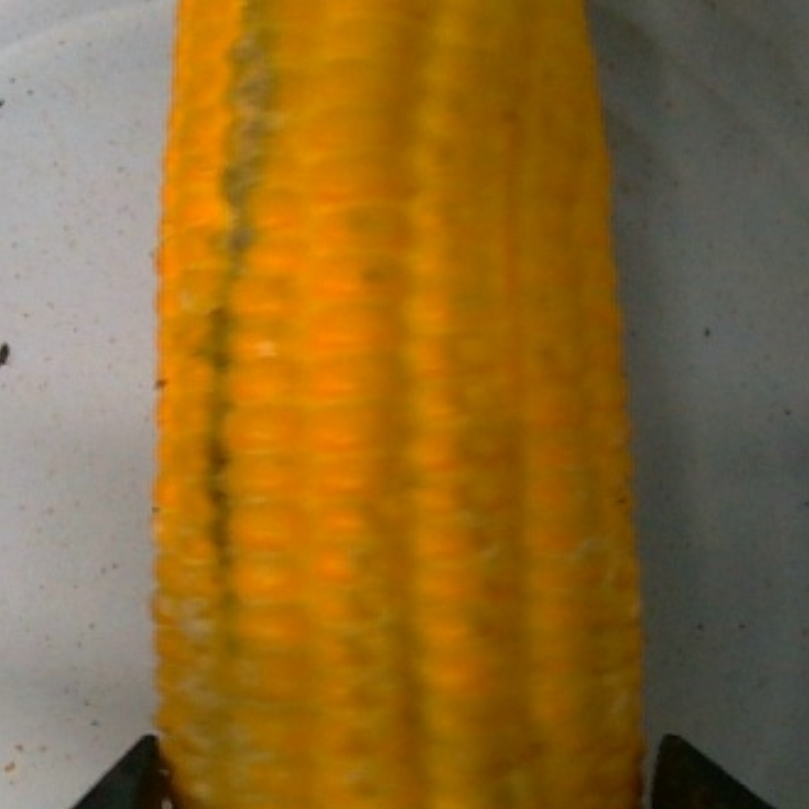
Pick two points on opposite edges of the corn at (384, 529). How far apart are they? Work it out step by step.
Real span ≈ 4.2 cm
Opposite edges: (155, 530), (630, 528)
Apparent span = √((630 - 155)² + (530 - 528)²) = 475 px
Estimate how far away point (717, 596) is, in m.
0.118
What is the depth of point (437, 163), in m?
0.077
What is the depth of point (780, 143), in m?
0.109
